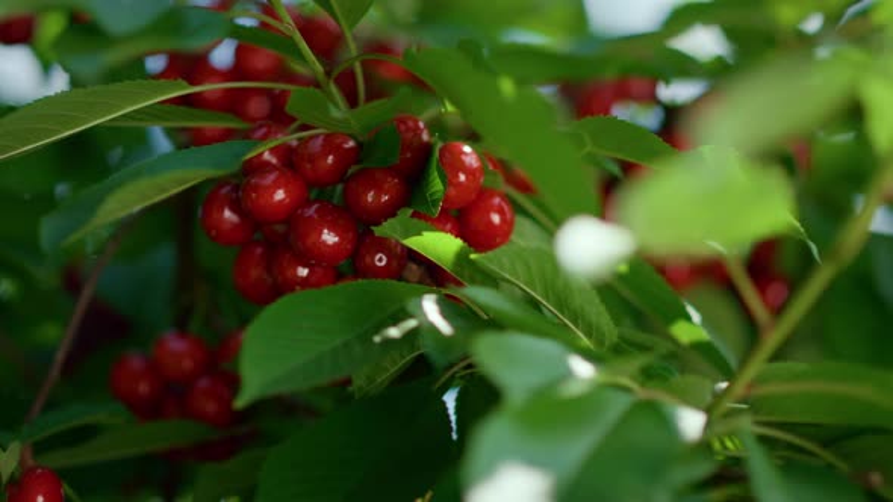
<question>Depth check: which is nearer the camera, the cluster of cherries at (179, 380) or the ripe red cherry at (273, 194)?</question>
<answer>ripe red cherry</answer>
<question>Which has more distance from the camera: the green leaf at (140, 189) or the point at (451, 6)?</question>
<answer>point at (451, 6)</answer>
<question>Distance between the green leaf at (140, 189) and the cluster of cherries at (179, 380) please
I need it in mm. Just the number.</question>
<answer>196</answer>
